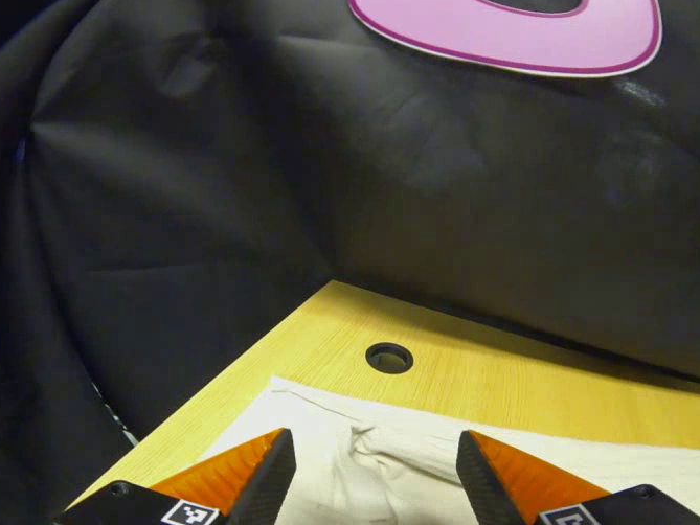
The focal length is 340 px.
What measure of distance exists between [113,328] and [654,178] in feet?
2.330

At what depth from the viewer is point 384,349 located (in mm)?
367

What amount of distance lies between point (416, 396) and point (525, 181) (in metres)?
0.256

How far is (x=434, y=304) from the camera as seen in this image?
0.439 meters

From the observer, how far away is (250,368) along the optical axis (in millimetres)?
315

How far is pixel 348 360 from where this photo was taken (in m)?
0.345

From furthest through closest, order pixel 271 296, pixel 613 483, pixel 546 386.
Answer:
pixel 271 296, pixel 546 386, pixel 613 483

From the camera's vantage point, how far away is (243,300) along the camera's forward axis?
478mm

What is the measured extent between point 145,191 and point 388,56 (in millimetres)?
324

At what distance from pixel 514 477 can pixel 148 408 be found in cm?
64.7

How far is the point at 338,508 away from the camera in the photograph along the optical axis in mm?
169

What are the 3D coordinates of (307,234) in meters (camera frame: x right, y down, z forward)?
(-0.057, -0.042, 0.442)

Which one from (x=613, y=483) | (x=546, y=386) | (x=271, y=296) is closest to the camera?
(x=613, y=483)

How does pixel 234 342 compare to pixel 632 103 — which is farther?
pixel 234 342

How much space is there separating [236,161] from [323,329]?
25.5cm

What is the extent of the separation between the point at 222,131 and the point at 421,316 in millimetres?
369

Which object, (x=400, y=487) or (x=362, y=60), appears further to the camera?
(x=362, y=60)

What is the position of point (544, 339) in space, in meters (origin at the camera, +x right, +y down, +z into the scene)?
(0.262, 0.114, 0.386)

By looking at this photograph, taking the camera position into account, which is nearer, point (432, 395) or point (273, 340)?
point (432, 395)

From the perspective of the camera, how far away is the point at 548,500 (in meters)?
0.064

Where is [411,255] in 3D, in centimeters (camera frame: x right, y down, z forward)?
(7.0, -0.9, 37.9)

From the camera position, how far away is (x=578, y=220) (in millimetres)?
261

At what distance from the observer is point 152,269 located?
41.0 cm
